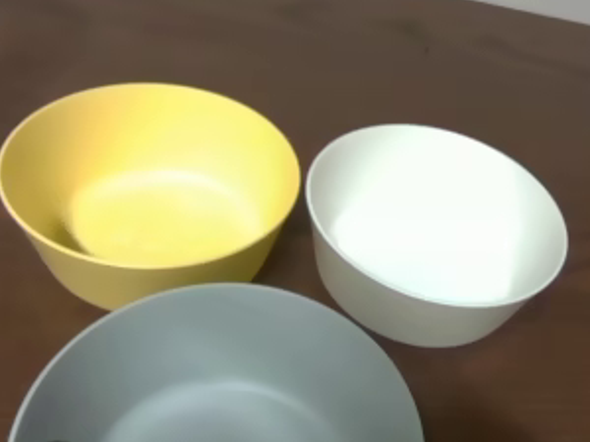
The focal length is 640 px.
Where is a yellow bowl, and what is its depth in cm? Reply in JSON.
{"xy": [146, 167], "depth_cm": 31.7}
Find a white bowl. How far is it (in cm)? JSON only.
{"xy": [439, 221], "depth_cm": 33.9}
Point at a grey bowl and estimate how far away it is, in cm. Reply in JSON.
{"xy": [225, 393], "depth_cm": 24.8}
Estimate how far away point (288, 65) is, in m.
0.43
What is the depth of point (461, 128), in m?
0.42
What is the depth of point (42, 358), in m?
0.24
